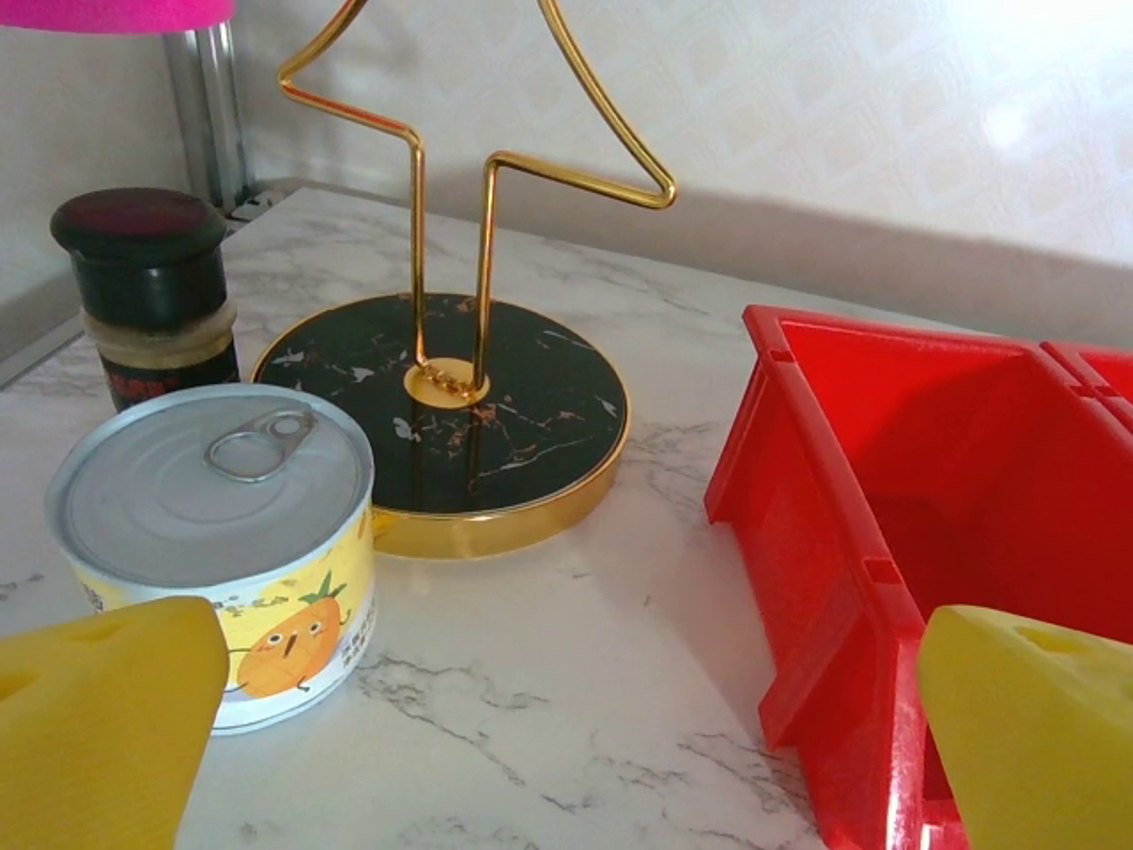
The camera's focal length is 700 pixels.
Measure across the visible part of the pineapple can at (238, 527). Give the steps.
True span ≈ 9.4 cm
Endpoints: (129, 410), (360, 659)
Span in the image = √((360 − 129)² + (659 − 410)²) = 340 px
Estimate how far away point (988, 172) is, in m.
0.414
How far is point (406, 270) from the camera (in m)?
0.405
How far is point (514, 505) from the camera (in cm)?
24.0
